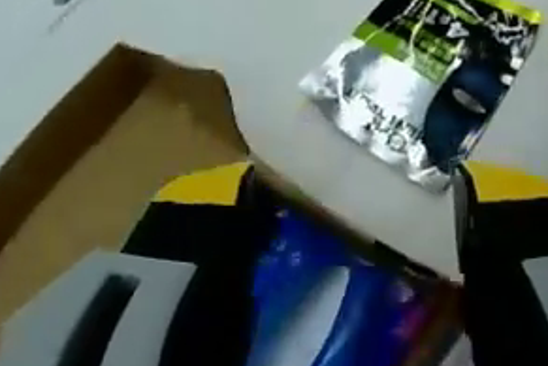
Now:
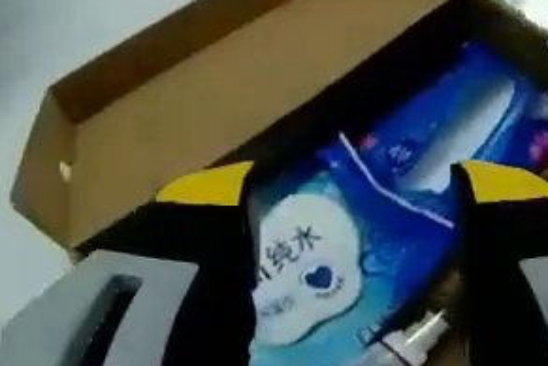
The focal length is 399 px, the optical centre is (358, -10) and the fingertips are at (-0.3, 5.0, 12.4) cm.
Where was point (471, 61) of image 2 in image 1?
[291, 240]
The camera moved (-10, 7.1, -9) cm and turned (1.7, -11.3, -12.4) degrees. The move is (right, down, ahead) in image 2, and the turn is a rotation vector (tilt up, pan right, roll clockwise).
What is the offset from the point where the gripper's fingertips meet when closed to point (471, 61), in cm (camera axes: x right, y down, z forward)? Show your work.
Match in image 1: (291, 240)
Lens distortion: too large to triangulate
Depth ≈ 25.4 cm
Right of the camera ≈ 7.5 cm
Down from the camera ≈ 4.7 cm
Offset = (right, down, depth) - fingertips = (7.5, 4.7, 25.4) - (-0.3, 5.0, 12.4) = (7.8, -0.3, 13.0) cm
Between the fingers? no
